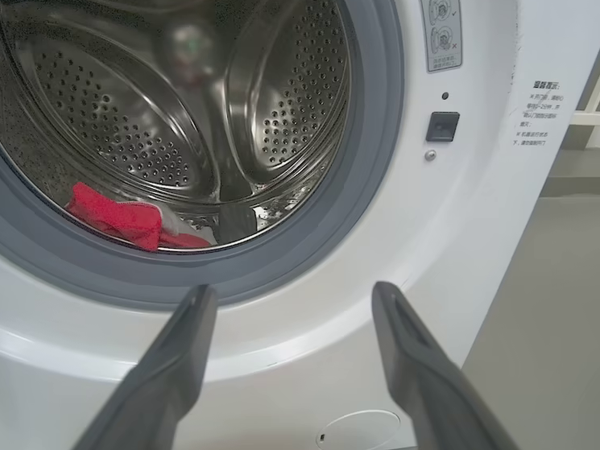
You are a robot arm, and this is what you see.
- the spot at x=411, y=217-to-spot at x=217, y=52 depth gap: 230 millimeters
- real distance the spot at x=399, y=112 to the spot at x=219, y=442: 396 millimeters
- the spot at x=411, y=217–the spot at x=155, y=110 distance: 443 millimeters
- the spot at x=399, y=112 z distance from camera: 292 millimeters
- d(the spot at x=206, y=113, the spot at x=511, y=208): 457 millimeters
- depth of the spot at x=206, y=113: 618 millimeters
